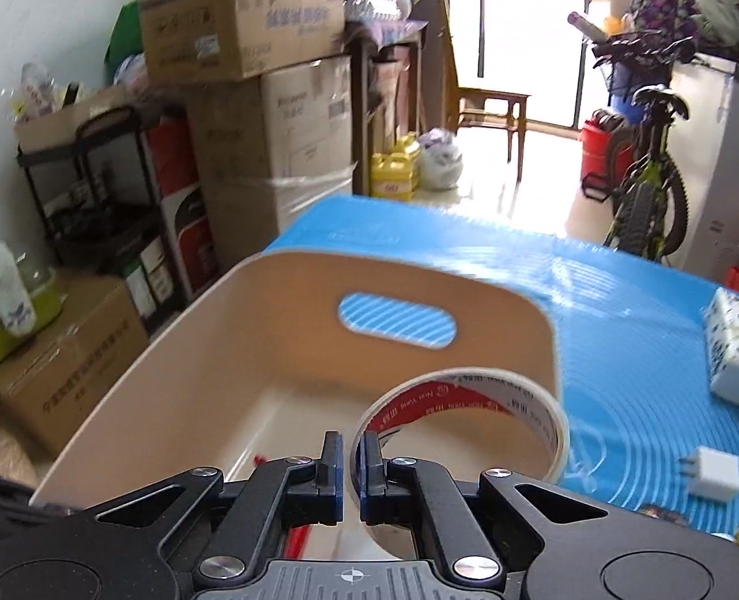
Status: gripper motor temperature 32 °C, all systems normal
- What's the difference between how far the point at column 120, row 320 is and how far the point at column 717, row 446 is from the camera?
- ~60.6 cm
- The point at column 324, row 202 and the point at column 533, row 286: which one is nearer to the camera?
- The point at column 533, row 286
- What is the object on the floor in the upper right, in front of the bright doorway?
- A bicycle
- In three-dimensional space, how far apart are the point at column 293, row 51 and the bicycle at column 648, row 170?
- ~85.4 cm
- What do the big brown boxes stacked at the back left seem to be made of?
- They seem to be made of cardboard.
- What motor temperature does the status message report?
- 32 °C
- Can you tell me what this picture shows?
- A black gripper reaches toward a roll of tape at a beige bin on a blue-covered table, with a cluttered room of boxes, a chair and a bicycle behind.
- How far is the bicycle at column 648, row 170 from where the picture was taken?
- ~83.0 cm
